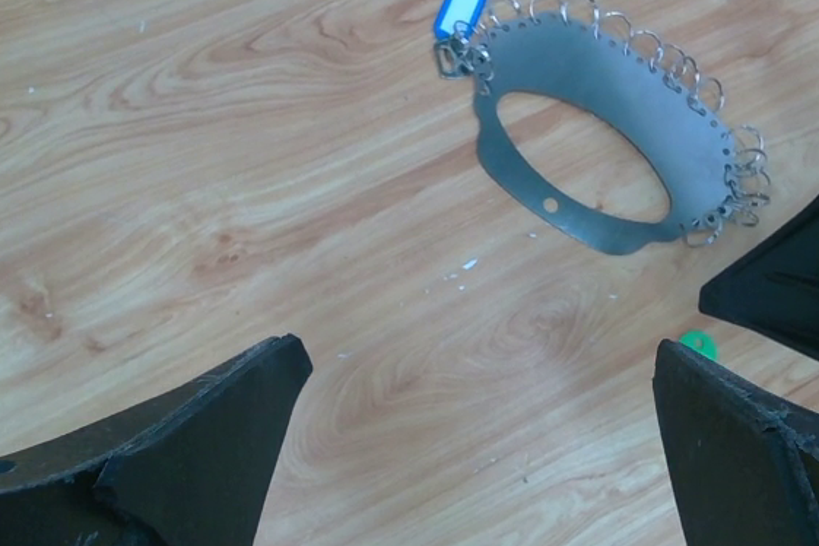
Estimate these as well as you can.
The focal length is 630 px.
Laterally, the blue tag at column 463, row 3 lies away from the gripper tips by 0.7 cm to the left.
